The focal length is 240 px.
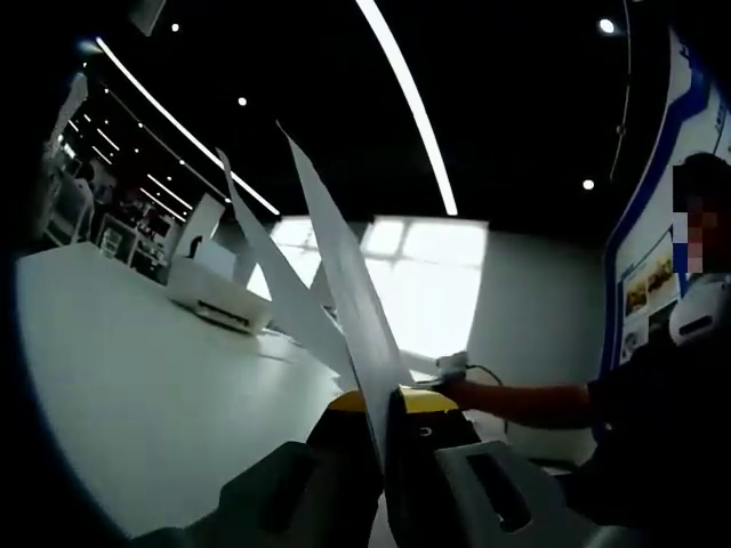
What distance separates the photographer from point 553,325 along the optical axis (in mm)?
1926

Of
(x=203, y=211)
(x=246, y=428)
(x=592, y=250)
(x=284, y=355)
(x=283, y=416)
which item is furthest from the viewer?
(x=203, y=211)

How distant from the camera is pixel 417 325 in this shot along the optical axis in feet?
8.34

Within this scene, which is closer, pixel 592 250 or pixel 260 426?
pixel 260 426

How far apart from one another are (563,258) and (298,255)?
3935 millimetres

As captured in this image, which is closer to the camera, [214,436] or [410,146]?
[214,436]

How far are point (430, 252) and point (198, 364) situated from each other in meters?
2.82

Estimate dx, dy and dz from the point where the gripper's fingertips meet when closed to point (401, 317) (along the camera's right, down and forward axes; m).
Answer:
(0.189, 0.417, 2.537)

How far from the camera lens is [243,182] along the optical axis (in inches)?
131.38

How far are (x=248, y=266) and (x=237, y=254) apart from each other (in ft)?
2.41

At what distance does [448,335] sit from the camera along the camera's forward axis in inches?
92.80

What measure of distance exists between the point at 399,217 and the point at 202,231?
14.386 ft

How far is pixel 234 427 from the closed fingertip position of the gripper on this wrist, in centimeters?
16.7

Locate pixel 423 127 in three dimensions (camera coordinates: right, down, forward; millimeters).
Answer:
(314, -1216, 1689)

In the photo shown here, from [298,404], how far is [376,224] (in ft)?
11.01

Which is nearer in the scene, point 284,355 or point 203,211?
point 284,355

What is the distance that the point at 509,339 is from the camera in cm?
207.2

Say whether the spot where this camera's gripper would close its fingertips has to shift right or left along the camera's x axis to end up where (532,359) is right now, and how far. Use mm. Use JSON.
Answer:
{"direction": "right", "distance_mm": 1407}

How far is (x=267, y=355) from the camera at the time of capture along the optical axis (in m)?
0.55

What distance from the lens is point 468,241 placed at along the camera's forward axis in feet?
9.12

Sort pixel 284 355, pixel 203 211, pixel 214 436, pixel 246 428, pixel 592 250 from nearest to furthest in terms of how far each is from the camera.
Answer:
pixel 214 436 < pixel 246 428 < pixel 284 355 < pixel 592 250 < pixel 203 211

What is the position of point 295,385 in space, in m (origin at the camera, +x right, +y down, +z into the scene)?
(-0.168, 0.205, 0.398)

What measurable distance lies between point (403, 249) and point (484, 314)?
52.70 inches

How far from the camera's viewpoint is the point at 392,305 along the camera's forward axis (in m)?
2.79

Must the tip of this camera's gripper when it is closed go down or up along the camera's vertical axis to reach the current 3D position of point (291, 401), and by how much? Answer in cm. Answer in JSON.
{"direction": "down", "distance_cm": 13.6}

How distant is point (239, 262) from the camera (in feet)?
15.15

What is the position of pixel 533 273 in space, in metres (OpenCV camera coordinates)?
(1.612, -0.028, 2.256)
